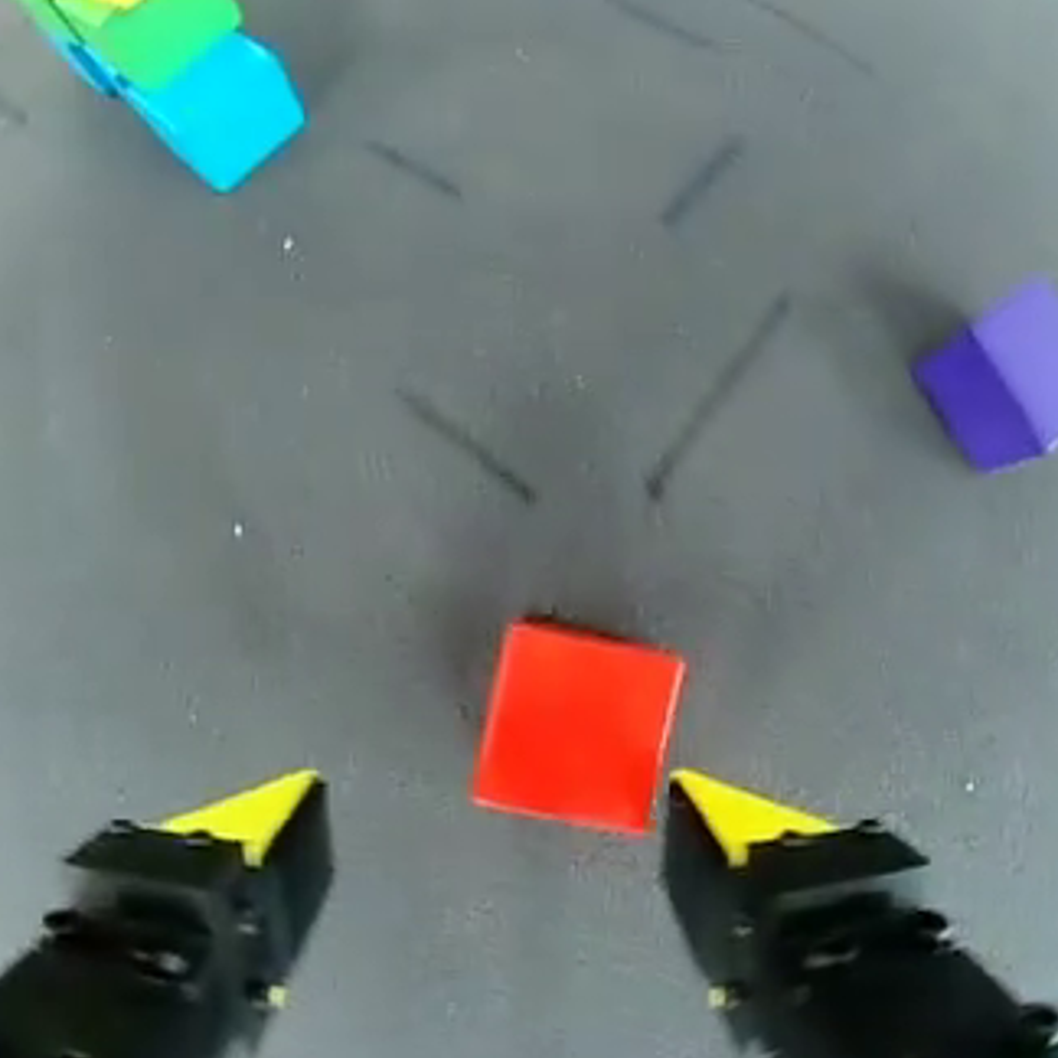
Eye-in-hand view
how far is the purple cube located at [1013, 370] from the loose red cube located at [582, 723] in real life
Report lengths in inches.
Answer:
4.2 in
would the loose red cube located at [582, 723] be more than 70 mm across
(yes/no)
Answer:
no
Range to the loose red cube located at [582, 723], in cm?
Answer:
10.4 cm
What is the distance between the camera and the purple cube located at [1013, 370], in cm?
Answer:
10.7 cm
